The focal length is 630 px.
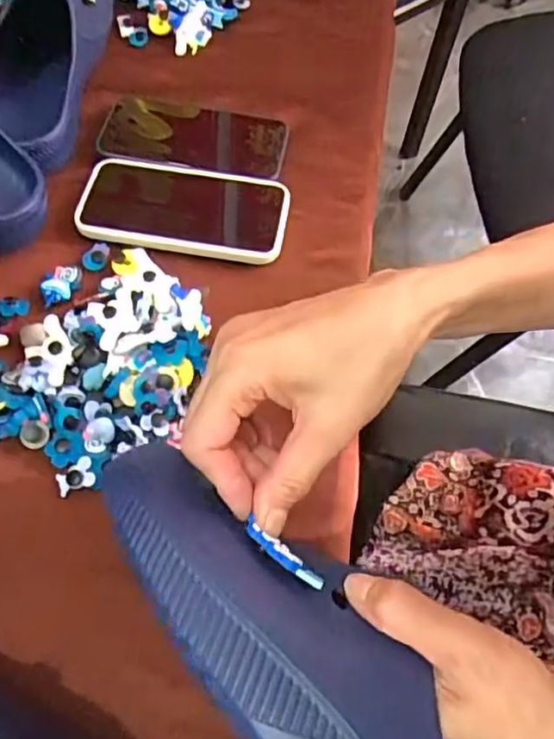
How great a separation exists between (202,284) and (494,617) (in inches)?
12.23

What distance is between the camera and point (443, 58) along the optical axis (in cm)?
131.5

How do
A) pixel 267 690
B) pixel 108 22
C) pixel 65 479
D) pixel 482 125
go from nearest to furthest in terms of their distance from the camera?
pixel 267 690 < pixel 65 479 < pixel 108 22 < pixel 482 125

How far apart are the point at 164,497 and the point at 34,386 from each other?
176mm

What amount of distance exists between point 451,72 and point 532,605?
1.580 metres

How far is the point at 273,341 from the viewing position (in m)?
0.266

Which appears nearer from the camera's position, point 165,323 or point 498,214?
point 165,323

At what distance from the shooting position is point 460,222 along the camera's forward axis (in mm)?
1418

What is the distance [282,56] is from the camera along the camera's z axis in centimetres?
66.3

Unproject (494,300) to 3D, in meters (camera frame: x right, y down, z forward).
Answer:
(0.106, -0.034, 0.323)

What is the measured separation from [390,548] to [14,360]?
1.017 ft

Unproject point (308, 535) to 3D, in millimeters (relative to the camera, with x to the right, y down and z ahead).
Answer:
(18, 102, 395)

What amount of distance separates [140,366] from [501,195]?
3.052 feet

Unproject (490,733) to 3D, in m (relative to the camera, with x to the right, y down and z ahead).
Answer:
(0.077, 0.133, 0.242)

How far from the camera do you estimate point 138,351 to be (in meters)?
0.436

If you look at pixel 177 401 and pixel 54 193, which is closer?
pixel 177 401

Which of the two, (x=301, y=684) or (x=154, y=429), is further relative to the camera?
(x=154, y=429)

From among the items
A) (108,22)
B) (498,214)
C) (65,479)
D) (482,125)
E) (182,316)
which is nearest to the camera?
(65,479)

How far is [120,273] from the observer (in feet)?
1.582

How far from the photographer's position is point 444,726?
24.4cm

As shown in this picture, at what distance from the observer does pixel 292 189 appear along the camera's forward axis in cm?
54.3

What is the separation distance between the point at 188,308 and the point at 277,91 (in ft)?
0.987

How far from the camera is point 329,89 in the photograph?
25.53 inches
